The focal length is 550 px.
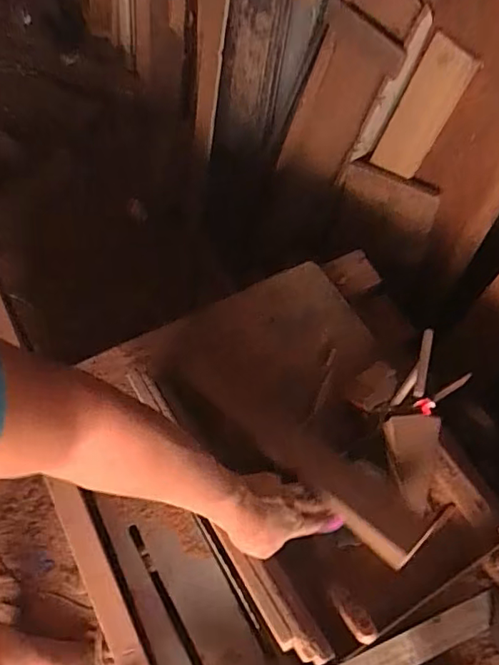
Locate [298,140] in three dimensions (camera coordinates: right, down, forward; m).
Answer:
(0.117, -0.462, 1.362)

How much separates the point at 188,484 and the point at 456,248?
0.910 m

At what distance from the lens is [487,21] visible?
0.934m

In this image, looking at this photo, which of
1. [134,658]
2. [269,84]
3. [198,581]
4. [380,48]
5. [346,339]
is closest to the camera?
[134,658]

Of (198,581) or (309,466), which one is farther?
(309,466)

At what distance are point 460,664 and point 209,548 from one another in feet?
1.109

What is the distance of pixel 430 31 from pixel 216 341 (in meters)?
0.658

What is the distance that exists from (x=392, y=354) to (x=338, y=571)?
0.350 m

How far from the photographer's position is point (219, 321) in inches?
38.58

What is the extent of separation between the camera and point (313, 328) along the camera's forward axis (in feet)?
3.154

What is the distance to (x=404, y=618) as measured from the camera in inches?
26.27

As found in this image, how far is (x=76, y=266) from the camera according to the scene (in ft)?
6.325

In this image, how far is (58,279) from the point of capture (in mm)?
1969

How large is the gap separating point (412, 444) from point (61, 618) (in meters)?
0.818

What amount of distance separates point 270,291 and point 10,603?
2.923ft

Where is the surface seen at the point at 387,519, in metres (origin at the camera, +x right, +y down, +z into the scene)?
(0.172, 0.236, 0.686)

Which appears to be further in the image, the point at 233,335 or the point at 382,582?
the point at 233,335

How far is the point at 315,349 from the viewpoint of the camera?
94.0 centimetres

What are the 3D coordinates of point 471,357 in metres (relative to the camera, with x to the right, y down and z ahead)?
(0.445, 0.052, 1.125)

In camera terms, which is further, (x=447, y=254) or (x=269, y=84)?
(x=269, y=84)

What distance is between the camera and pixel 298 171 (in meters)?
1.442

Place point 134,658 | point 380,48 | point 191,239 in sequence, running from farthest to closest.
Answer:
point 191,239
point 380,48
point 134,658

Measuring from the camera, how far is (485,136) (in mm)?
1055
